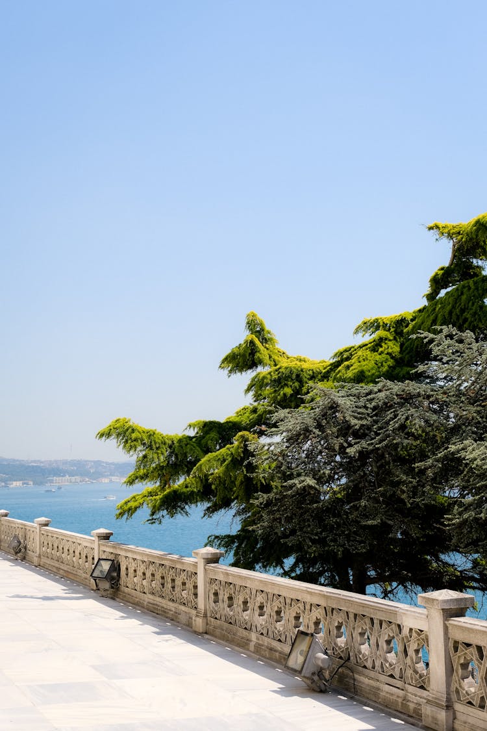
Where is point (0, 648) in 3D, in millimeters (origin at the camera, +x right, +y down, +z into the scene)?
(-3076, 3583, 9594)

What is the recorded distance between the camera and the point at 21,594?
14.3 meters

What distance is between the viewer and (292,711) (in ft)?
22.7

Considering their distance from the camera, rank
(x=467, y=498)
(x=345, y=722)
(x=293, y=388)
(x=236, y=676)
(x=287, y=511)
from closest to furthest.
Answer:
1. (x=345, y=722)
2. (x=236, y=676)
3. (x=467, y=498)
4. (x=287, y=511)
5. (x=293, y=388)

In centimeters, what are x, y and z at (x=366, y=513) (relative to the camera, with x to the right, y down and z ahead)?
(234, 282, 1440)

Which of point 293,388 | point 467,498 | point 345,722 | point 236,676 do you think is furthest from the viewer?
point 293,388

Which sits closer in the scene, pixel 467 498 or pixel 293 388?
pixel 467 498

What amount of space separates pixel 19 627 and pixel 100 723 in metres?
5.12

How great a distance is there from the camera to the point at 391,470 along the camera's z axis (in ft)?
46.1

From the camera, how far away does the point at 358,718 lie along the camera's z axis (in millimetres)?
6762

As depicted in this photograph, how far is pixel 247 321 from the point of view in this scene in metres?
24.2

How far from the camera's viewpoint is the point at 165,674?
8227mm

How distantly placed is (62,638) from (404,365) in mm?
10807

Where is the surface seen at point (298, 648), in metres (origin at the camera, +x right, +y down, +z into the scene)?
(0.57, 2.96, 7.91)

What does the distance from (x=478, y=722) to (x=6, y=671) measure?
5050 millimetres

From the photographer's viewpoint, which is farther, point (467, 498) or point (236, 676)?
point (467, 498)

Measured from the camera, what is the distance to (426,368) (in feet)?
47.1

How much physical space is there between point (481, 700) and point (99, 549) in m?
9.96

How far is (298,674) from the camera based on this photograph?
26.1 feet

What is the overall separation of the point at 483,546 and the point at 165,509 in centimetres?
1109

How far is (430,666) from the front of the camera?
21.7 ft

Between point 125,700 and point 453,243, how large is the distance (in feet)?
46.5
